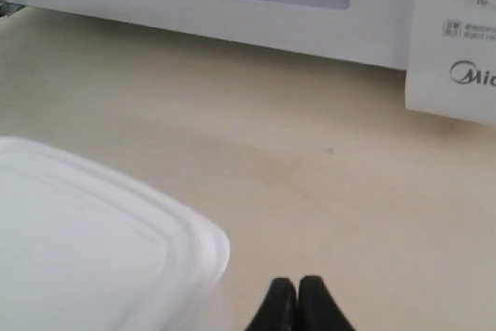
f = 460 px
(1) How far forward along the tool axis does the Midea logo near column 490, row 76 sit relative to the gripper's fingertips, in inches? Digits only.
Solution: 4.4
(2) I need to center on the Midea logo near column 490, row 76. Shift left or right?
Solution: right
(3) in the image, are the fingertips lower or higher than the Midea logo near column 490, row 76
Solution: lower
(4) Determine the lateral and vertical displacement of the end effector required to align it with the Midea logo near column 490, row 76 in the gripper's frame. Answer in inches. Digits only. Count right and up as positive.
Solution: (3.5, 1.8)
